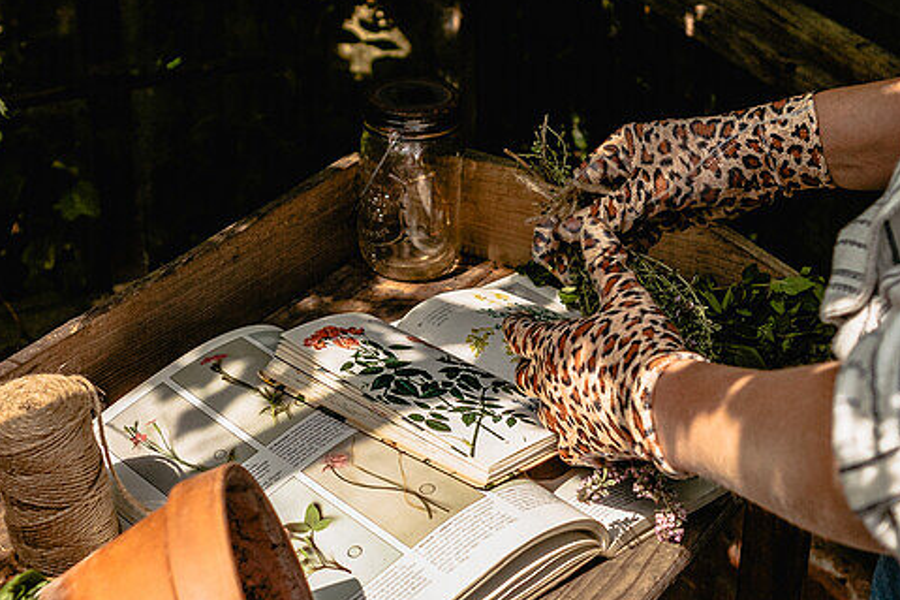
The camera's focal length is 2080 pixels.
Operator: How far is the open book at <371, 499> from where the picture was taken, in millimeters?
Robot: Roughly 1524 mm from the viewpoint.
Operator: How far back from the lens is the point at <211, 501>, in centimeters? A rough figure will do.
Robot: Depth: 127 cm.
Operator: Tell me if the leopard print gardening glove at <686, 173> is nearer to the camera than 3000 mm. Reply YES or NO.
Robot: YES.
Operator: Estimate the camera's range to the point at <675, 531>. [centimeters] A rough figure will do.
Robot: Approximately 155 cm.
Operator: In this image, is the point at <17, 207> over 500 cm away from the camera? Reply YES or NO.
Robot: NO.
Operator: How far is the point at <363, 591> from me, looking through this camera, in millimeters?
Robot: Maybe 1437 mm.
